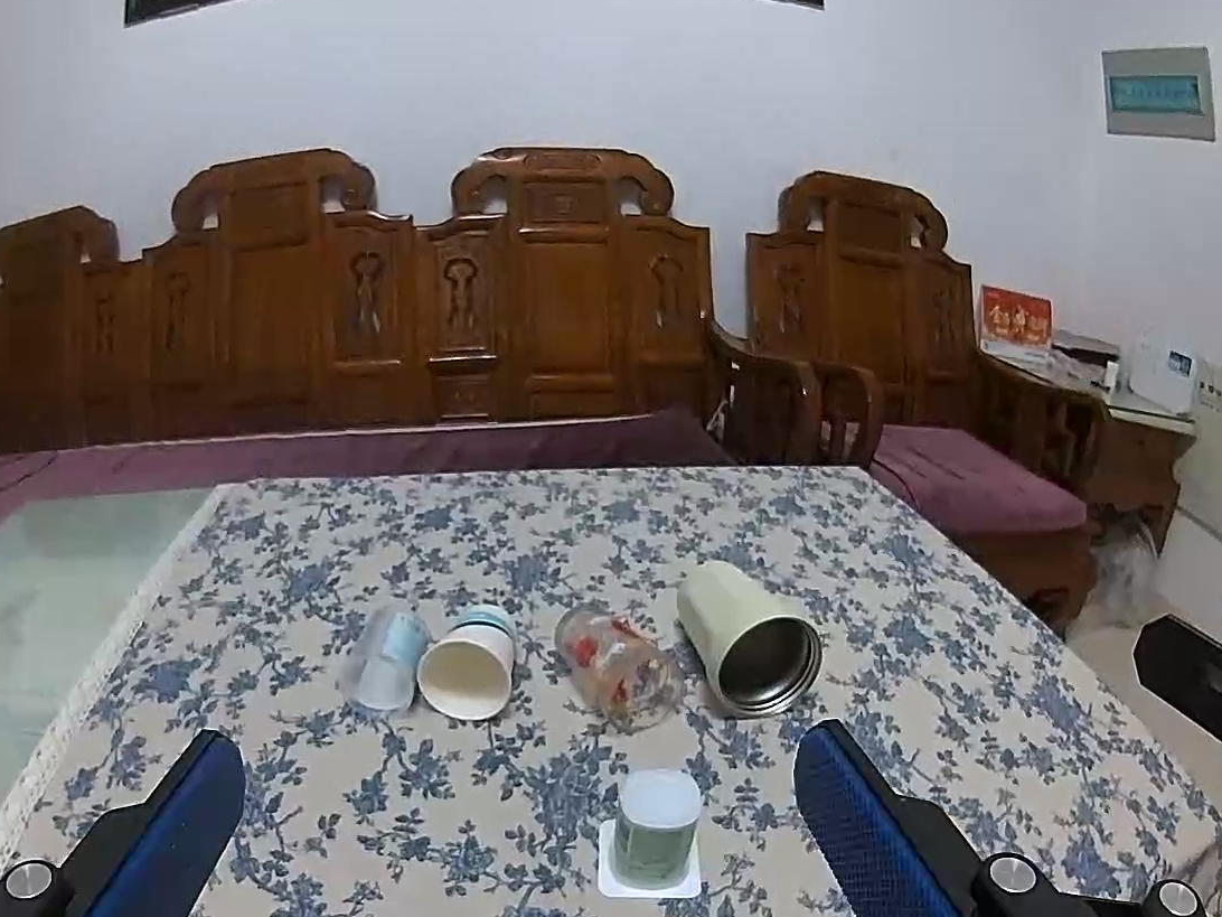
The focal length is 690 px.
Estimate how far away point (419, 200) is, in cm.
149.0
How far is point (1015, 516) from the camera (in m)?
1.107
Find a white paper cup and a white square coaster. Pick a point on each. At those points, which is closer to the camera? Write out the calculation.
White paper cup: at (463, 674), depth: about 50.7 cm
White square coaster: at (612, 886), depth: about 37.7 cm
Compare the depths: 37.7 < 50.7
Answer: white square coaster
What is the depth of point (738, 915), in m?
0.350
